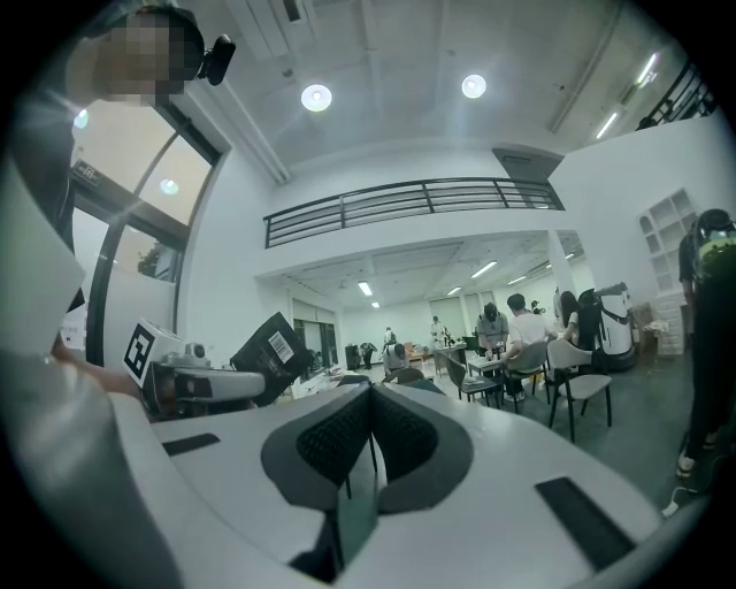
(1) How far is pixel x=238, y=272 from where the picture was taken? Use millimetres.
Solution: About 2518 millimetres.
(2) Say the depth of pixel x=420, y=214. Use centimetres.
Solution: About 284.3 centimetres.
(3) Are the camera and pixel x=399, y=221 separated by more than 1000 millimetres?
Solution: Yes.
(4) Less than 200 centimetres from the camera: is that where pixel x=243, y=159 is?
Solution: No.
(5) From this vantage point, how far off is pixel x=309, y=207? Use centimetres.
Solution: About 329.4 centimetres.
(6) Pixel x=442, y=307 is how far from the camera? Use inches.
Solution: About 245.8 inches.
